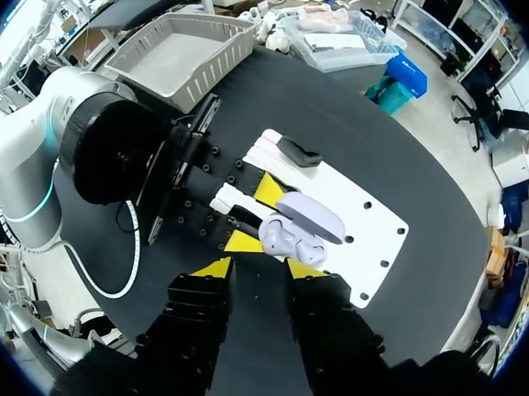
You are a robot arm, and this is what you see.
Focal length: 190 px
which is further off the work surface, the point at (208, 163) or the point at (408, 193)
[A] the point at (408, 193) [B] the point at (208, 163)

[B]

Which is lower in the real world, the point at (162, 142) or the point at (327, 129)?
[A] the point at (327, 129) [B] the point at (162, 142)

[A]

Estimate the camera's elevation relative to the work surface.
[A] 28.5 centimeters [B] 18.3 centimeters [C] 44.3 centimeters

[A]

